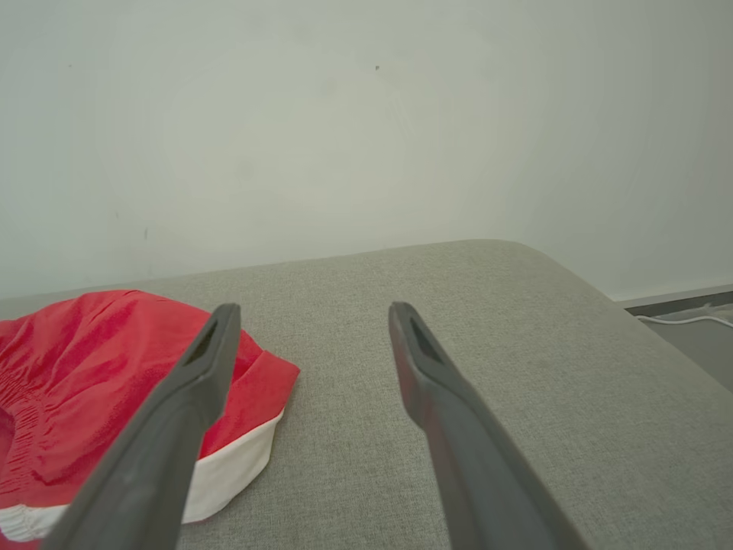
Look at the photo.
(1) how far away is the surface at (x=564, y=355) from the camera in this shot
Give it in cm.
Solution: 31.0 cm
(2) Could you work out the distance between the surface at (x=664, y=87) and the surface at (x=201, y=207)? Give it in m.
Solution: 0.748 m
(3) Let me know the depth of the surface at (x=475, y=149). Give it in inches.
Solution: 23.5 in
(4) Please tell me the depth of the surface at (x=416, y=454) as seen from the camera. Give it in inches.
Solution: 8.9 in
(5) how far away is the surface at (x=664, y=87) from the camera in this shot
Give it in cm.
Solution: 61.6 cm
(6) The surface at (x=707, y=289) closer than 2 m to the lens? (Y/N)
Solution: Y
